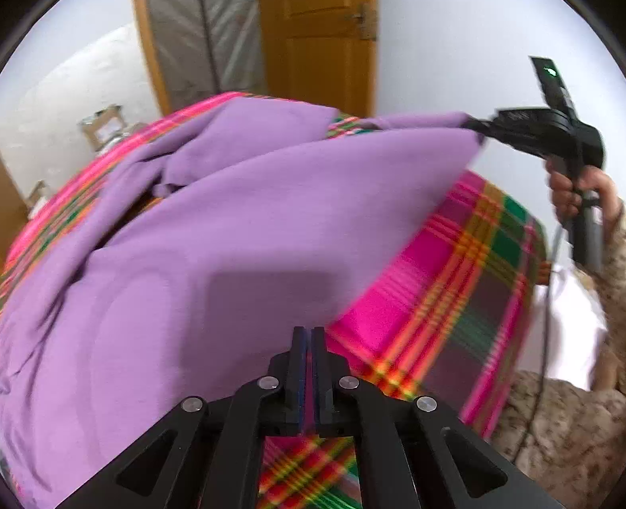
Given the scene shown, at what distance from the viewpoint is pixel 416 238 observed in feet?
0.57

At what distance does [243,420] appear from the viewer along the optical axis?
53mm

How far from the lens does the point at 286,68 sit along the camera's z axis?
1258 mm

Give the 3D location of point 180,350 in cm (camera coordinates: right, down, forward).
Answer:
(-7.9, 5.6, 12.3)

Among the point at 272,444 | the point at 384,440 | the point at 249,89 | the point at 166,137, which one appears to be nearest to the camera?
the point at 384,440

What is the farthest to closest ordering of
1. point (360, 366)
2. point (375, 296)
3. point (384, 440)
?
1. point (375, 296)
2. point (360, 366)
3. point (384, 440)

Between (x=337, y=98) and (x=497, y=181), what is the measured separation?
34.80 inches

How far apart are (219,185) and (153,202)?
128 millimetres

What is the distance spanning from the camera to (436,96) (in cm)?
87.7

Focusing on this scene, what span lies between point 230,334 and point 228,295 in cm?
2.5

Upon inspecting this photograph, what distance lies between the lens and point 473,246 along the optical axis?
0.554 ft

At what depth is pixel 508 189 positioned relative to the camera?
829 mm

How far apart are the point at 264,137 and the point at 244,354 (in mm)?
197

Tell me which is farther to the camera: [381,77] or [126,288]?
[381,77]

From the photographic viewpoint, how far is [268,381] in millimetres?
72

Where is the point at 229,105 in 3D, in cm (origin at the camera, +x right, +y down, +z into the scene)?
(-9.2, -16.9, 22.8)

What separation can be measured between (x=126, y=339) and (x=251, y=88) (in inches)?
76.39

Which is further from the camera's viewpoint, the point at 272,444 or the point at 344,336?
the point at 344,336

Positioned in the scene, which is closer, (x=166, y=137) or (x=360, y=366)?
(x=360, y=366)

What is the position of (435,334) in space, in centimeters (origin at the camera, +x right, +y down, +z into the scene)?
(7.4, 4.7, 12.9)

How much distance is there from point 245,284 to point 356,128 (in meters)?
0.28

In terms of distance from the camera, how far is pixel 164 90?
0.92 meters

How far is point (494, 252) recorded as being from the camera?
16.4 cm
